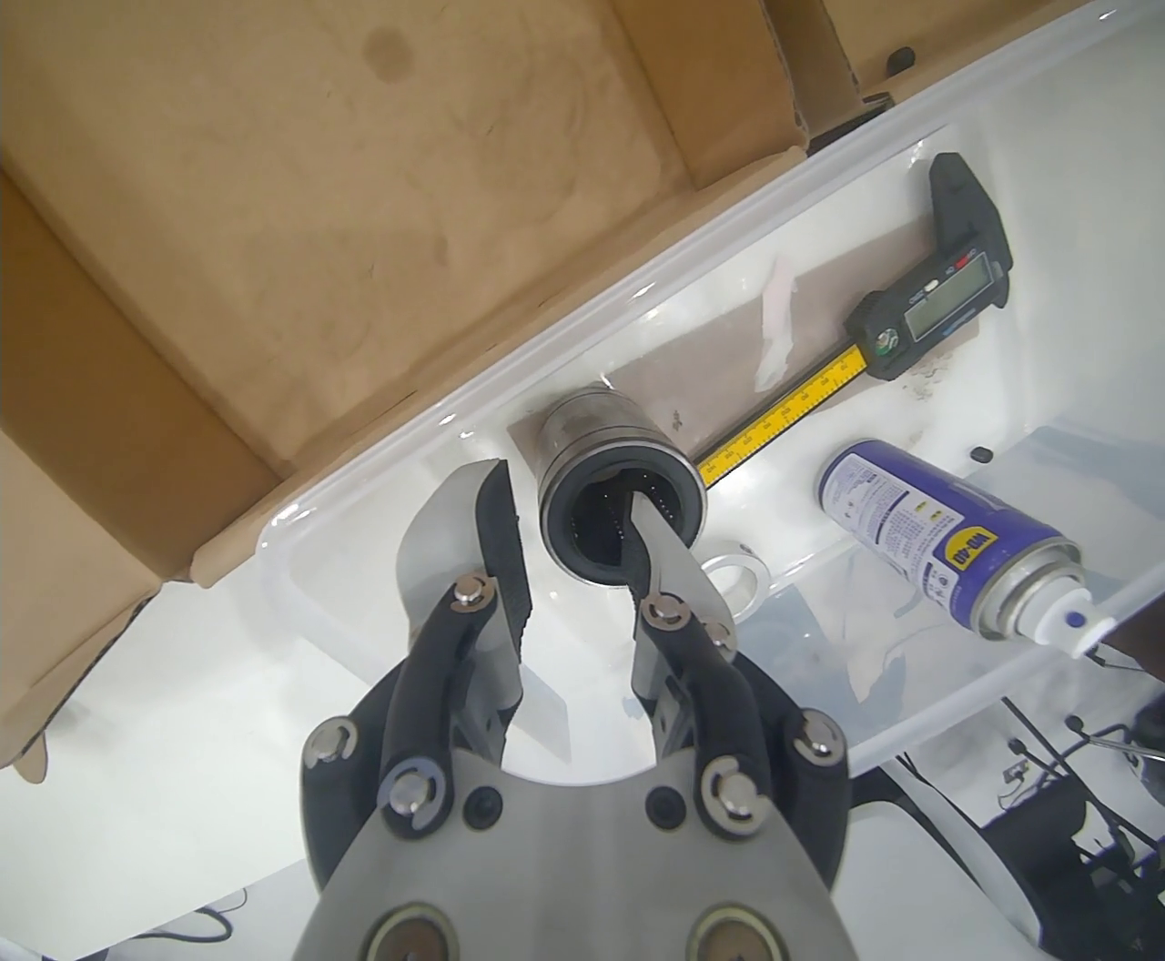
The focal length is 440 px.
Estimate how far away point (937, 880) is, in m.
0.331
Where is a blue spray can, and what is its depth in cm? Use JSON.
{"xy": [946, 547], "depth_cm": 14.9}
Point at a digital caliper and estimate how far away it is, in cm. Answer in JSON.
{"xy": [937, 300], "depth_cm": 16.6}
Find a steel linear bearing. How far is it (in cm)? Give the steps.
Pixel: (611, 435)
Endpoints: (539, 521), (671, 442)
Span in pixels = sqrt((671 - 539)^2 + (521 - 442)^2) = 154 px
Real span ≈ 4.5 cm
Distance = focal length * real span / span in pixels = 440 * 4.5 / 154 = 12.9 cm
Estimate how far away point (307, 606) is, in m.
0.105
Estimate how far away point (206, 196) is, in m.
0.141
